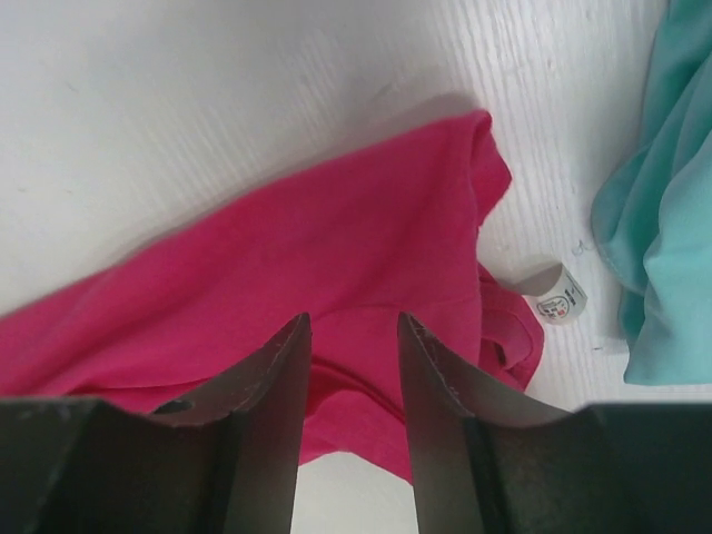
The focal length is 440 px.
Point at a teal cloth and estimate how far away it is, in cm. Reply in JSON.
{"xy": [659, 256], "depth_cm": 15.2}
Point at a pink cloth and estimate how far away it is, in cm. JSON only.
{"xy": [362, 238], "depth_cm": 17.4}
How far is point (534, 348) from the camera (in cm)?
22.0
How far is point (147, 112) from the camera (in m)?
0.185
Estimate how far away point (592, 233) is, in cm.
19.6
